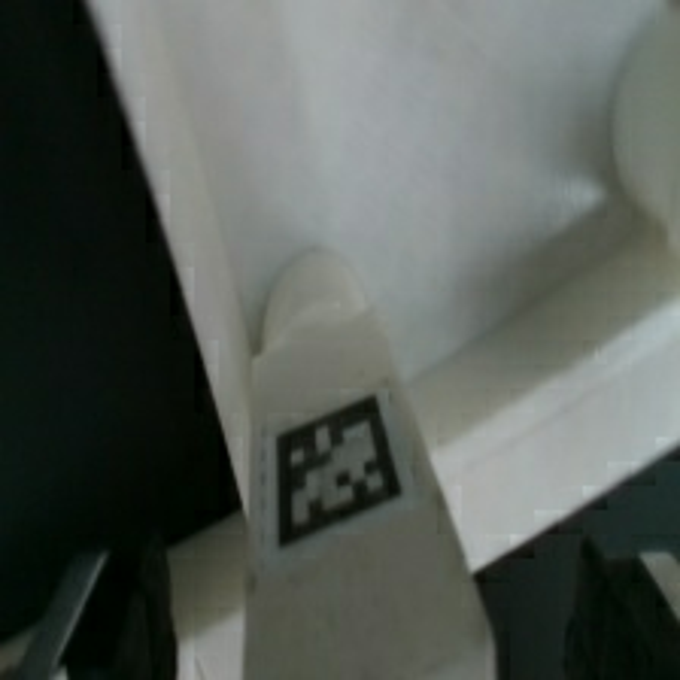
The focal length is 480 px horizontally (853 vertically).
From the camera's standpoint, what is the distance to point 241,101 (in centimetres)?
13.4

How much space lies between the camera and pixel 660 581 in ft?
0.241

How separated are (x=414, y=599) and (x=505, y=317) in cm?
10.6

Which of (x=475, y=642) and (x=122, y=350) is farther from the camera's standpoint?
(x=122, y=350)

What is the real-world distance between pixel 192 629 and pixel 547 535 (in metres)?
0.128

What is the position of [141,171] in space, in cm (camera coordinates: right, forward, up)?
(-5.7, 13.5, 2.6)

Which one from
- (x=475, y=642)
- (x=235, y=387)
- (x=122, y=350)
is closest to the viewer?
(x=475, y=642)

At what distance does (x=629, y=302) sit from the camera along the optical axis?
0.142 meters

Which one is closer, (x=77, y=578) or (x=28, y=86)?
(x=77, y=578)

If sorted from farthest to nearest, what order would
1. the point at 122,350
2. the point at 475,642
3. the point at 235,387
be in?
the point at 122,350 → the point at 235,387 → the point at 475,642

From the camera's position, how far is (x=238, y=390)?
124 millimetres

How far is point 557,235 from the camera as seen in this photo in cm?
15.5

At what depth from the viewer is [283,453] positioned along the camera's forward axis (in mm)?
90

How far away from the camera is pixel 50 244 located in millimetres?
135

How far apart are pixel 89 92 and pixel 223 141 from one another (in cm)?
3.5

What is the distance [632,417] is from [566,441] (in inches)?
0.81

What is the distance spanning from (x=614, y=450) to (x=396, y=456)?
3.79 inches

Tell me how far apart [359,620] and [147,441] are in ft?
0.358

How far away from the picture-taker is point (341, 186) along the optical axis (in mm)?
143

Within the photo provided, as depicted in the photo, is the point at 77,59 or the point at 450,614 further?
the point at 77,59

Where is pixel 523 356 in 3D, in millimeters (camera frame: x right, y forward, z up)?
(54, 145, -4)

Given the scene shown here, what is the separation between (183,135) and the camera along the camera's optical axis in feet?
0.411

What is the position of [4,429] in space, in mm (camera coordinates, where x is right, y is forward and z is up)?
(-103, 145, -16)
